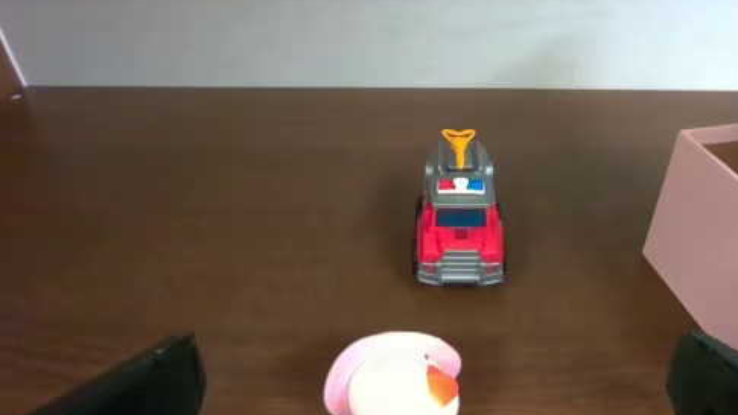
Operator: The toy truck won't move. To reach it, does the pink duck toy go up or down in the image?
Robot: Up.
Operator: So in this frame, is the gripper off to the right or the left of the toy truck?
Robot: Left.
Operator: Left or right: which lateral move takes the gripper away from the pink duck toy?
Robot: Right.
